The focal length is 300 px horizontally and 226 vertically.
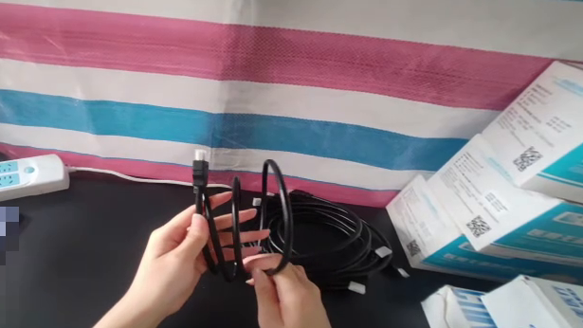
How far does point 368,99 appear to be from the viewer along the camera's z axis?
15.29 inches

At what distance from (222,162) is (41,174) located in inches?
10.78

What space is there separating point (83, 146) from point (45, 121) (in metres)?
0.07

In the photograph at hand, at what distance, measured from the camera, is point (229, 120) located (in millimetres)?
391

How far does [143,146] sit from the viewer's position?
1.411 feet

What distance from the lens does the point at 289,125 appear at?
0.41 metres

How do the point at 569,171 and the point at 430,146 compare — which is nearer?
the point at 569,171

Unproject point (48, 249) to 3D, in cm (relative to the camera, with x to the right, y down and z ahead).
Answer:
(-33.6, 15.8, 34.9)

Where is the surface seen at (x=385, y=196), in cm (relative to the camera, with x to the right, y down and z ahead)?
(14.8, 7.2, 54.1)

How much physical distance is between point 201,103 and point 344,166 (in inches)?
10.00

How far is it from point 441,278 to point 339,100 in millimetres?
330

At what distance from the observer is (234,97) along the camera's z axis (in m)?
0.36

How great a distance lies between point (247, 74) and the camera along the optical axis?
345 mm

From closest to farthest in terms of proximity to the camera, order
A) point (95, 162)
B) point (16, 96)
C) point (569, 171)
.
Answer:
1. point (569, 171)
2. point (16, 96)
3. point (95, 162)

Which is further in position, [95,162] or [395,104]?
[95,162]

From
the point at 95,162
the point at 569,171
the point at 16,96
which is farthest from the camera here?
the point at 95,162

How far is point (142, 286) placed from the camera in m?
0.19

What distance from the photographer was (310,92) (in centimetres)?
37.8

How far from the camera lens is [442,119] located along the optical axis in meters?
0.41

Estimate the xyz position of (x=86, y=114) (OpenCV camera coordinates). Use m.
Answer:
(-0.282, -0.093, 0.359)

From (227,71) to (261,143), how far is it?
0.467 feet

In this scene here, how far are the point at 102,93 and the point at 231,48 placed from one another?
18.0 centimetres
